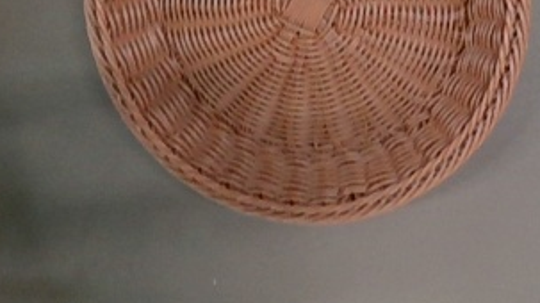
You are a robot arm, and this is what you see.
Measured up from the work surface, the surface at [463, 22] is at 1.8 cm.
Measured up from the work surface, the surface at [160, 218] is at 0.0 cm.
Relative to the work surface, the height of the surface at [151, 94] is 3.5 cm.
